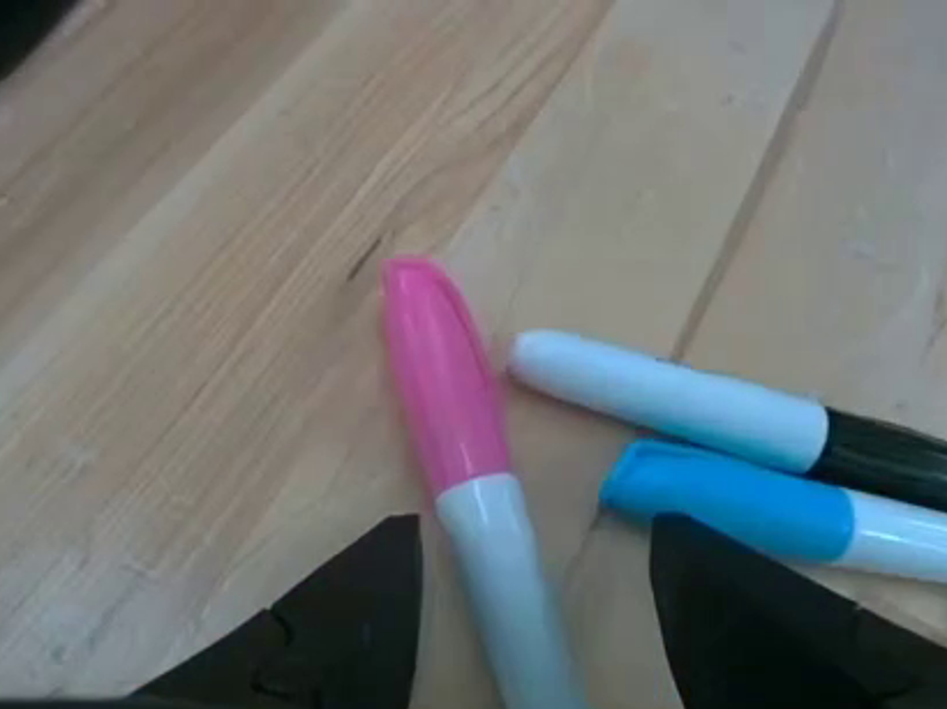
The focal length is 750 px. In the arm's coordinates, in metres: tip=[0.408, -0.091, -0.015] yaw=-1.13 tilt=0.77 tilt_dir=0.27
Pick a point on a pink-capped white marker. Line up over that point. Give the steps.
Pink-capped white marker: at (465, 495)
Going straight down, the gripper lands at: (542, 553)
Offset right in the image ≈ -0.014 m
Offset up in the image ≈ 0.004 m
Image right, in the arm's axes = (cos(yaw), sin(yaw)) = (cos(-1.13), sin(-1.13)) = (0.427, -0.904)
Image up, in the arm's axes = (-sin(yaw), cos(yaw)) = (0.904, 0.427)
Move = offset right × image right + offset up × image up = -0.014 × (0.427, -0.904) + 0.004 × (0.904, 0.427) = (-0.002, 0.014) m
Target = tip + move = (0.408, -0.091) + (-0.002, 0.014) = (0.406, -0.077) m
Length of the move = √((-0.002)² + 0.014²) = 0.014 m
Lined up already (within 0.02 m)? 0.014 < 0.02, so yes
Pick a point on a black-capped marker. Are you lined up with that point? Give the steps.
Black-capped marker: at (770, 428)
Going straight down, the gripper lands at: (542, 553)
Offset right in the image ≈ 0.030 m
Offset up in the image ≈ 0.016 m
Image right, in the arm's axes = (cos(yaw), sin(yaw)) = (cos(-1.13), sin(-1.13)) = (0.427, -0.904)
Image up, in the arm's axes = (-sin(yaw), cos(yaw)) = (0.904, 0.427)
Move = offset right × image right + offset up × image up = 0.030 × (0.427, -0.904) + 0.016 × (0.904, 0.427) = (0.027, -0.020) m
Target = tip + move = (0.408, -0.091) + (0.027, -0.020) = (0.435, -0.111) m
Length of the move = √(0.027² + (-0.020)²) = 0.034 m
Lined up (within 0.02 m)? 0.034 ≥ 0.02, so no
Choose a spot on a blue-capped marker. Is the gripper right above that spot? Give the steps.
Blue-capped marker: at (839, 520)
Going straight down, the gripper lands at: (542, 553)
Offset right in the image ≈ 0.039 m
Offset up in the image ≈ 0.003 m
Image right, in the arm's axes = (cos(yaw), sin(yaw)) = (cos(-1.13), sin(-1.13)) = (0.427, -0.904)
Image up, in the arm's axes = (-sin(yaw), cos(yaw)) = (0.904, 0.427)
Move = offset right × image right + offset up × image up = 0.039 × (0.427, -0.904) + 0.003 × (0.904, 0.427) = (0.019, -0.034) m
Target = tip + move = (0.408, -0.091) + (0.019, -0.034) = (0.427, -0.125) m
Length of the move = √(0.019² + (-0.034)²) = 0.039 m
Lined up (within 0.02 m)? 0.039 ≥ 0.02, so no
